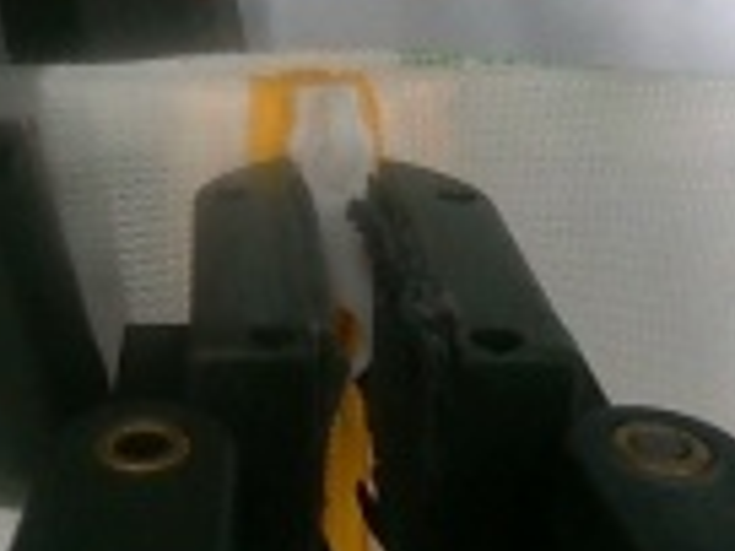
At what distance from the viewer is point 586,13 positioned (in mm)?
170

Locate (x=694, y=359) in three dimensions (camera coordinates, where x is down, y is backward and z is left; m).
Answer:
(0.009, -0.142, -0.037)

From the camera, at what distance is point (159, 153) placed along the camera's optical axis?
0.334 feet

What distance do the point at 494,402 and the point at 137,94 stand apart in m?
0.045

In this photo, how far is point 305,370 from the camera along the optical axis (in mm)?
75

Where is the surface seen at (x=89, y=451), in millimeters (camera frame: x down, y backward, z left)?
(10, -68, 16)

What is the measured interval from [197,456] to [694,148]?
0.316 ft

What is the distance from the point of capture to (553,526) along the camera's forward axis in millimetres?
74

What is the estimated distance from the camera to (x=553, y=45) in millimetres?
168

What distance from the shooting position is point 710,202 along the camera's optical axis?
0.145 metres

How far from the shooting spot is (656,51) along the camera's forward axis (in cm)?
17.2

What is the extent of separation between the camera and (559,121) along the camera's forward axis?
0.456ft

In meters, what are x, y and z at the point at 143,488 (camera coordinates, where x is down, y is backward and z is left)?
(0.012, -0.066, 0.013)

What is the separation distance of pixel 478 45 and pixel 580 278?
1.72 inches

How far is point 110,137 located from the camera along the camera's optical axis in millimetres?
101
